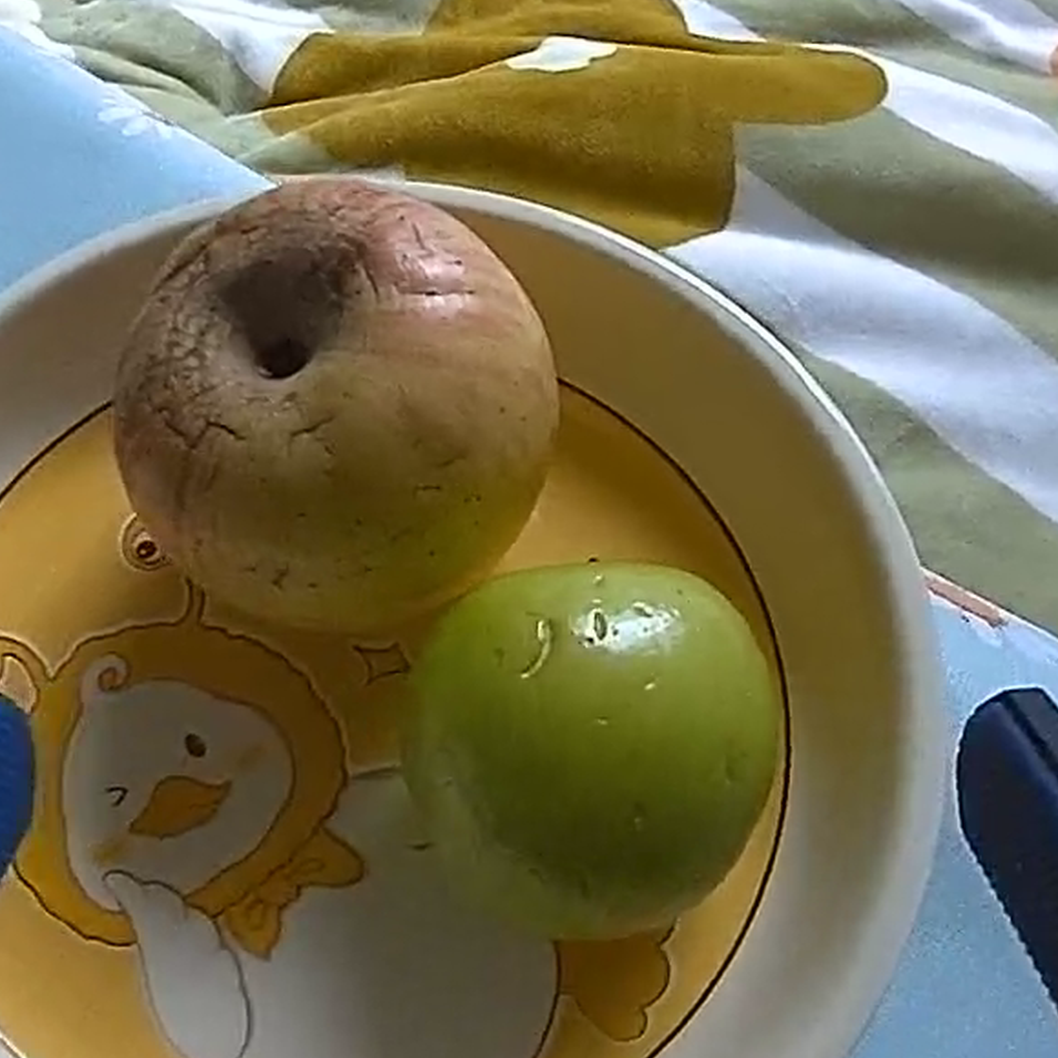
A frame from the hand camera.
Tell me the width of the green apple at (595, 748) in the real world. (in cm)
roughly 5.3 centimeters
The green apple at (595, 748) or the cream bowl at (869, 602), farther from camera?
That's the cream bowl.
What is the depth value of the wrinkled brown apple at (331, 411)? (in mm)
It's roughly 154 millimeters from the lens.
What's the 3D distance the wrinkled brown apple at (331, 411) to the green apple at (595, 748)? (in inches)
2.3 inches or so.
